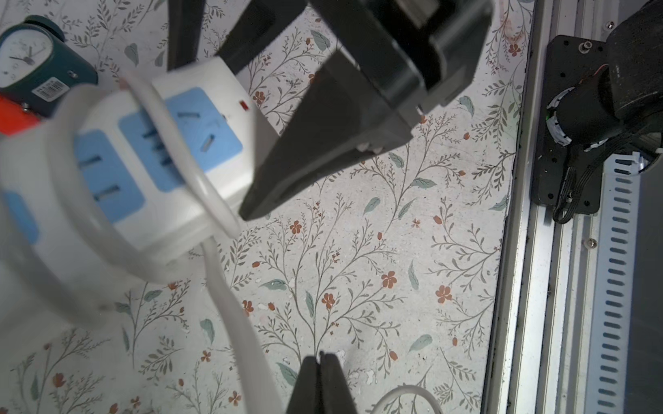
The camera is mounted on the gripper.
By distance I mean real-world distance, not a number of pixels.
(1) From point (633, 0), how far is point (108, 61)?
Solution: 70 cm.
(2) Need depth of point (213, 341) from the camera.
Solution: 31 cm.
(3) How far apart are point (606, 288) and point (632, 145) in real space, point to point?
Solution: 16 cm.
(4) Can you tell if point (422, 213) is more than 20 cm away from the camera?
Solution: Yes.
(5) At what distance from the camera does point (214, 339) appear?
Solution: 31 cm.
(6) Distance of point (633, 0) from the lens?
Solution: 37 cm.
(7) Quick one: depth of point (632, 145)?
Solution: 33 cm.
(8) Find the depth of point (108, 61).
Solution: 36 cm.
